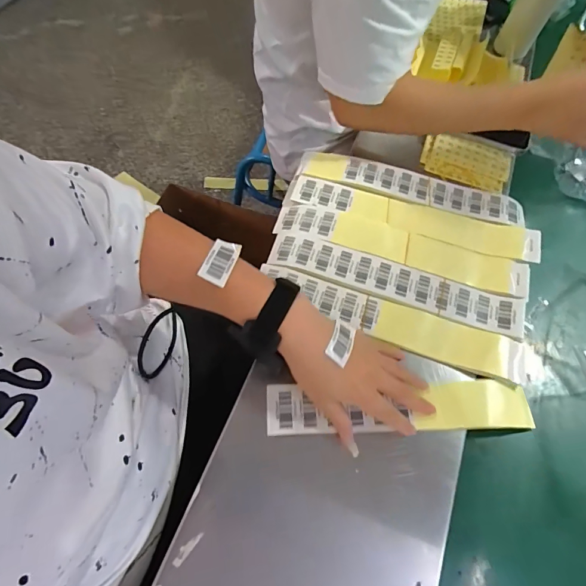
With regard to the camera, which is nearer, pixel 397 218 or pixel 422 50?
pixel 397 218

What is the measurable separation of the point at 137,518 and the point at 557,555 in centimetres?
42.7

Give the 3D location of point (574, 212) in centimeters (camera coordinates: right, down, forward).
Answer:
(43.5, -12.4, 57.2)

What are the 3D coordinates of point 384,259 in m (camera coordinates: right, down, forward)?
(0.116, -0.043, 0.467)

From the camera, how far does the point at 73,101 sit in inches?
64.00

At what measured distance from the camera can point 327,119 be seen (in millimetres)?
631

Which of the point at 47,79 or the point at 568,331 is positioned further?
the point at 47,79

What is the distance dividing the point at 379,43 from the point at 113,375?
1.510ft

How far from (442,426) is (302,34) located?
1.860 feet

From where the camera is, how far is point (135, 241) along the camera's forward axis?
12.51 inches

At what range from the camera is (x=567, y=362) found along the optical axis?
1.538 ft

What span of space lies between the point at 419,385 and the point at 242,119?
1414mm

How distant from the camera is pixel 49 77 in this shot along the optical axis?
5.140 ft

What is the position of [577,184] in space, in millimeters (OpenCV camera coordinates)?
(445, -170, 580)

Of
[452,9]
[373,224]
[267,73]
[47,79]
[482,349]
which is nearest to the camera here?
[482,349]

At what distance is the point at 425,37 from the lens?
0.677m

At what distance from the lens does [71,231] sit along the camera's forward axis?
0.890 feet

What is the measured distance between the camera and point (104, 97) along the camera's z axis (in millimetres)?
1620

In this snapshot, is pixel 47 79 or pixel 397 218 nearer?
pixel 397 218

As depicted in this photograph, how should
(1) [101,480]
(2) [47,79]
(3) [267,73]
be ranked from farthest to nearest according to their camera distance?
(2) [47,79] → (3) [267,73] → (1) [101,480]

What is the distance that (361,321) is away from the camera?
43.9cm

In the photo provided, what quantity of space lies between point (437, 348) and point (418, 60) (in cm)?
50.5

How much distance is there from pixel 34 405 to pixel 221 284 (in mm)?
160
